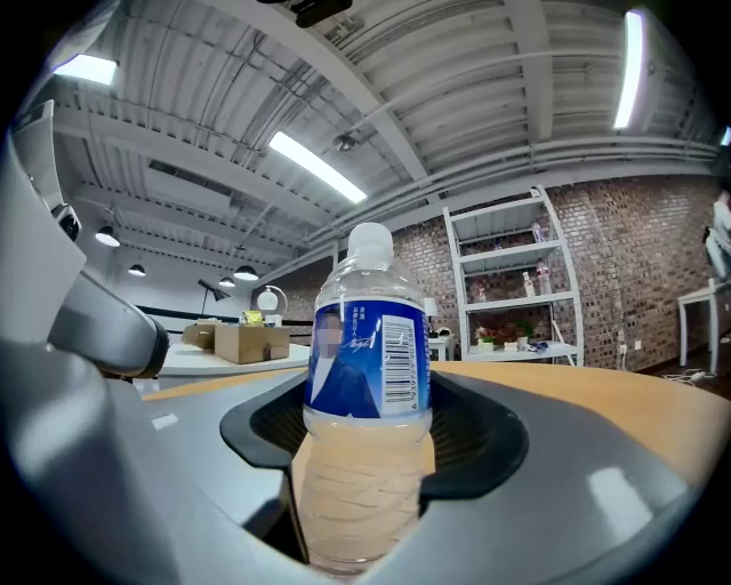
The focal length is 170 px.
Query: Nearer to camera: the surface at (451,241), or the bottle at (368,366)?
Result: the bottle at (368,366)
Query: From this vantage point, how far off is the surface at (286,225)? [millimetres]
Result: 3111 millimetres
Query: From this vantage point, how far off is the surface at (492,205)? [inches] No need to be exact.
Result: 71 inches
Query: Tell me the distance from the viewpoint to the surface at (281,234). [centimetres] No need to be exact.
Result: 364 centimetres
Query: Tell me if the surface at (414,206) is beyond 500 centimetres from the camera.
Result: no
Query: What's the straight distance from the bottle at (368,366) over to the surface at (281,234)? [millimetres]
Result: 4285 millimetres
